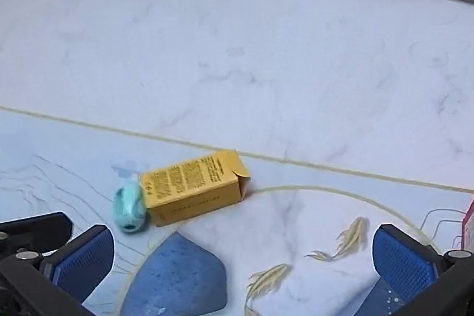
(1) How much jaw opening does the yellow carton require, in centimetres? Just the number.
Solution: 4.1
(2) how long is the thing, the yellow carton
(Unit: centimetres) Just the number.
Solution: 7.8
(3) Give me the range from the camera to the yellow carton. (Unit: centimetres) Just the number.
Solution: 29.9
